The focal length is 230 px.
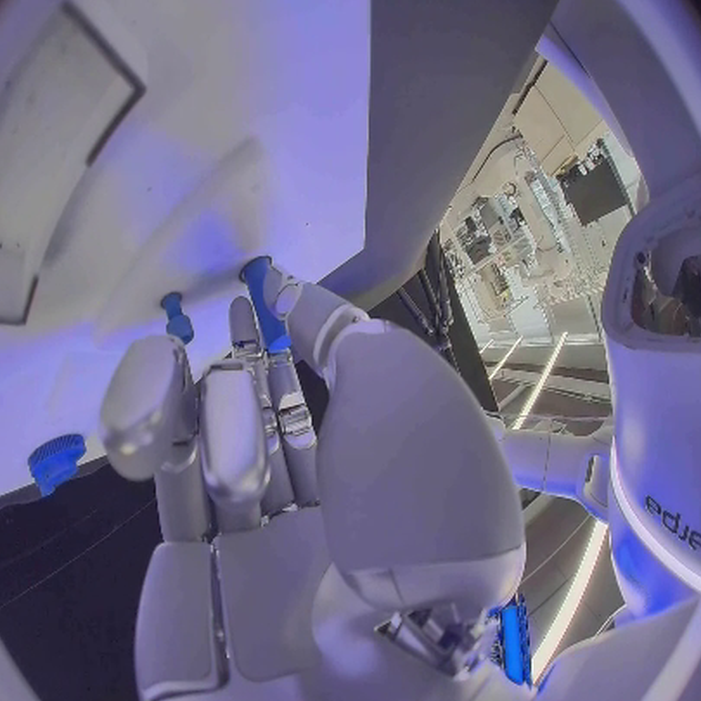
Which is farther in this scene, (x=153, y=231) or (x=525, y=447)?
(x=525, y=447)

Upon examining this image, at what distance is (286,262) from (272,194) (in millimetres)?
61

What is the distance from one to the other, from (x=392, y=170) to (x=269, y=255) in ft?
0.314

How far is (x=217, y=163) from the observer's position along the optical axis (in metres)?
0.066

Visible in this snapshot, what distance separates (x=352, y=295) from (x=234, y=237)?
27.6 cm

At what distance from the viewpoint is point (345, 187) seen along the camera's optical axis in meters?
0.131

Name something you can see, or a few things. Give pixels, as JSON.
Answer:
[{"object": "blue peg", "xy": [260, 303]}, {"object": "gear", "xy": [54, 459]}, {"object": "board", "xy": [191, 123]}]

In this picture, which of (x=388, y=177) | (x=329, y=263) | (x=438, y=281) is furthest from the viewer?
(x=438, y=281)

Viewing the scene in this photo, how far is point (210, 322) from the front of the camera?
0.148 meters

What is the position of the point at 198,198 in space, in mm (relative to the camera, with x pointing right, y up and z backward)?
(-57, 47, -70)

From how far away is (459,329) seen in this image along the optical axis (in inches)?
52.05

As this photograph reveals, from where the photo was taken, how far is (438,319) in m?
0.673

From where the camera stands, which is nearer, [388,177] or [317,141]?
[317,141]

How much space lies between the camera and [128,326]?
8.8cm

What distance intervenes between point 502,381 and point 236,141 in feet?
15.584

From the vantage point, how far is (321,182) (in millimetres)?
114

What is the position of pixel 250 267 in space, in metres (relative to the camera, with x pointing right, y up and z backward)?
(-0.057, 0.038, -0.123)

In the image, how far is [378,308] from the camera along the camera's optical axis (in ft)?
2.188
